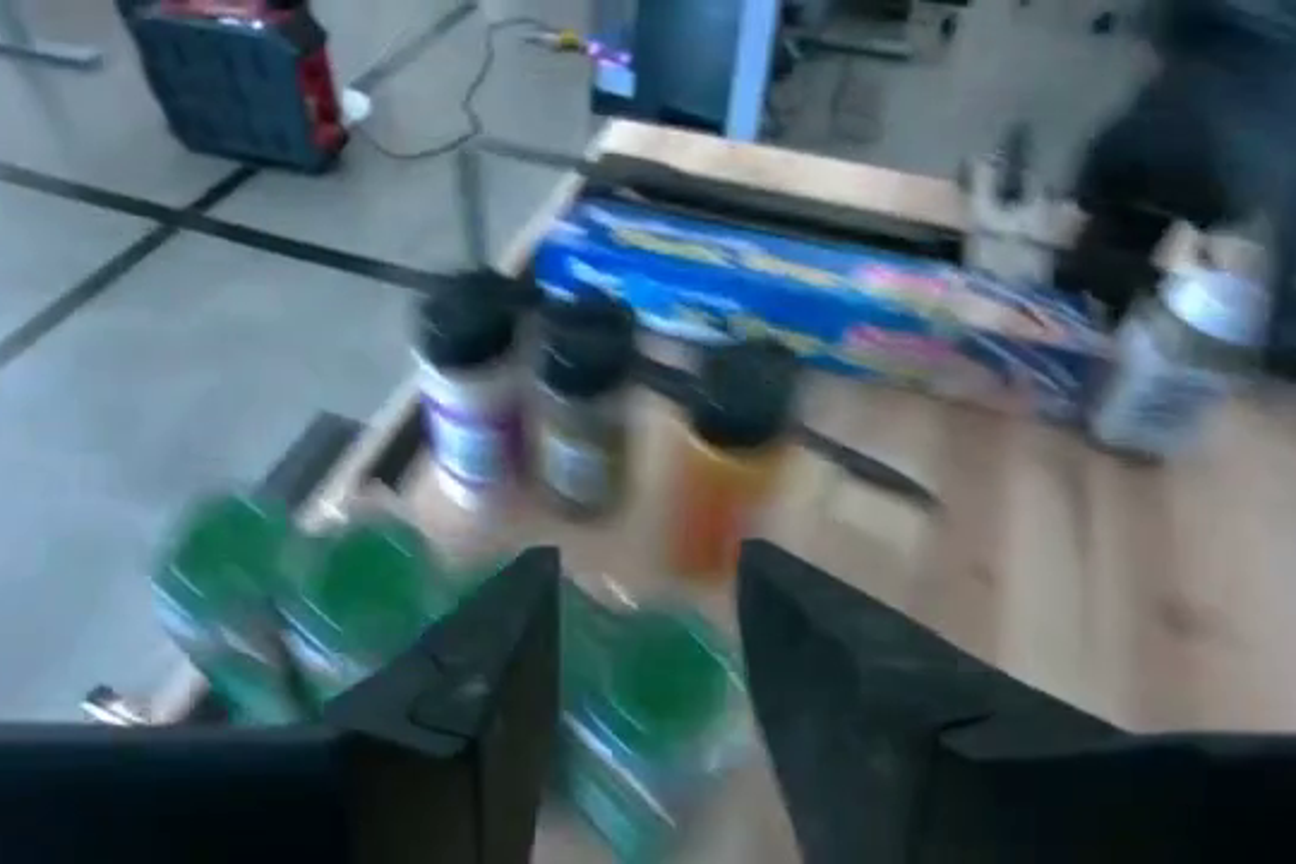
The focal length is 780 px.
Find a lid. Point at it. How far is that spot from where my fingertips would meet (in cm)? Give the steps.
Where the fingertips would meet: pixel (650, 575), depth: about 11.0 cm
Lid: pixel (747, 380), depth: about 27.6 cm
Forward = object depth - fingertip depth = 27.6 - 11.0 = 16.6 cm
Right of the fingertips: about 5.0 cm
Down from the fingertips: about -4.0 cm
Distance = sqrt(forward^2 + right^2 + down^2) = sqrt(16.6^2 + 5.0^2 + (-4.0)^2) = 17.8 cm
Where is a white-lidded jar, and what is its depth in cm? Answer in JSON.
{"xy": [1194, 332], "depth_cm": 37.9}
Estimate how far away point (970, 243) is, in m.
0.507
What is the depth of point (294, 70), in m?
2.019
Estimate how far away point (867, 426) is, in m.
0.459
